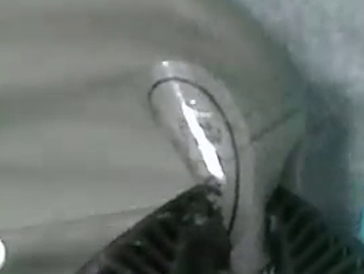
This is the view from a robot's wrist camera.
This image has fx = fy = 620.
The z-distance from the camera to the point at column 111, row 247 is 11.1 cm.
The scene depth at the point at column 82, row 82 is 15.0 cm.
The glossy tag @ column 195, row 129 and the point at column 126, row 35 sit about 2.8 cm from each other.
